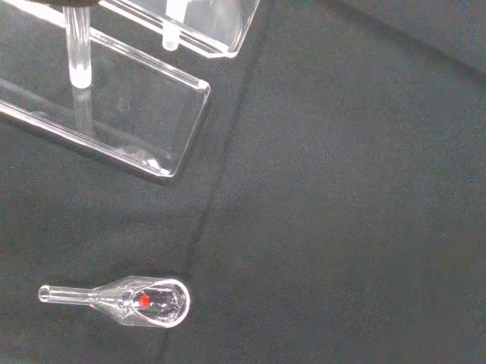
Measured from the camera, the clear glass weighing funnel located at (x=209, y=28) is 8.9 in away.
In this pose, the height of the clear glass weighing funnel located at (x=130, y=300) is 1.0 in.
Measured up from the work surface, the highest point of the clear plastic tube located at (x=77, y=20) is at 4.0 in.
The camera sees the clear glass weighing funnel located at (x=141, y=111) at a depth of 15.7 in.
